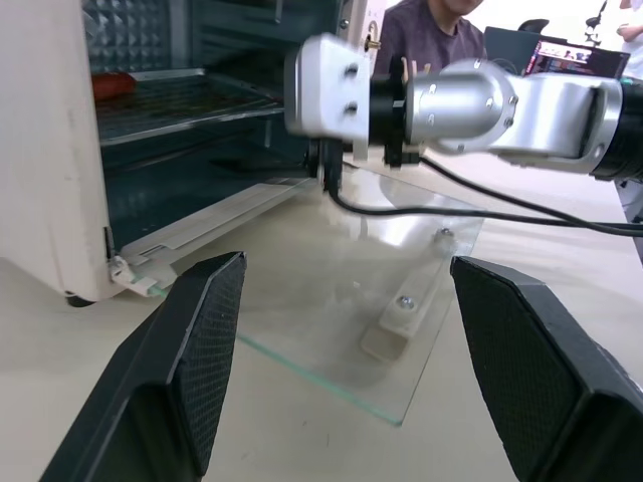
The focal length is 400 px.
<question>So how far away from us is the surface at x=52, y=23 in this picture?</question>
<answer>141 millimetres.</answer>
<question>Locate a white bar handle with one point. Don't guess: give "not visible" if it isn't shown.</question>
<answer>x=399, y=318</answer>
